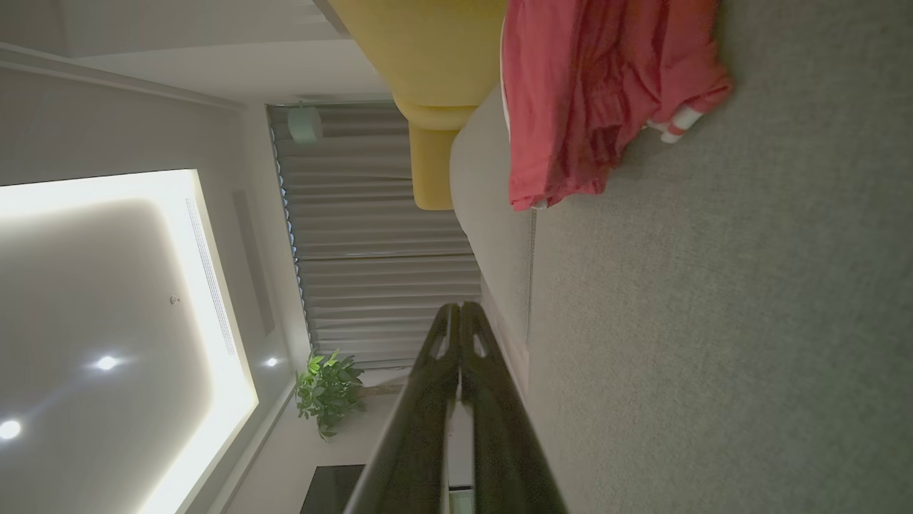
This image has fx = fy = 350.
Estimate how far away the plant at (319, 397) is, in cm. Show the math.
Actual size ≈ 70.4 cm
Edges: (299, 415), (355, 368)
Apparent size = √((355 − 299)² + (415 − 368)²) = 73 px
Depth = focal length × actual size ÷ apparent size = 350 × 70.4 ÷ 73 = 337.5 cm
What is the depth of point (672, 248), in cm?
16.4
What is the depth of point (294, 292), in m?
3.942
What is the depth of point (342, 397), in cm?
348.6
